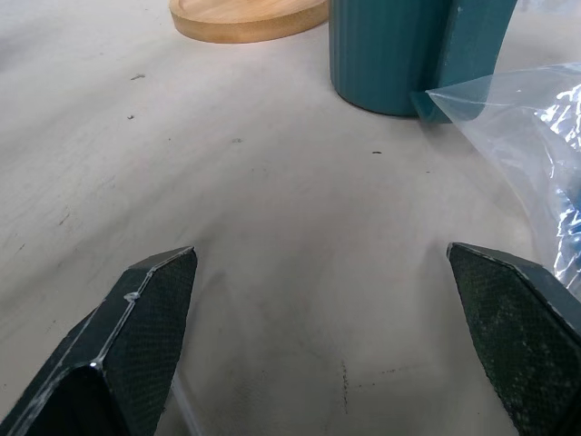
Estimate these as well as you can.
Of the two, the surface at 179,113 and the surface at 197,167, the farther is the surface at 179,113.
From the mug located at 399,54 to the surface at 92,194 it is 0.13 metres.
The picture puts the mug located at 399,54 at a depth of 0.13 metres.
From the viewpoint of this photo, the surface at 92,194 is 0.14 metres away.
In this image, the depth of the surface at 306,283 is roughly 0.11 metres.
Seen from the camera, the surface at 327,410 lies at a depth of 0.08 metres.
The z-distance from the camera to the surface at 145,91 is 0.19 metres.
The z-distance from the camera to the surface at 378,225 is 0.12 metres.
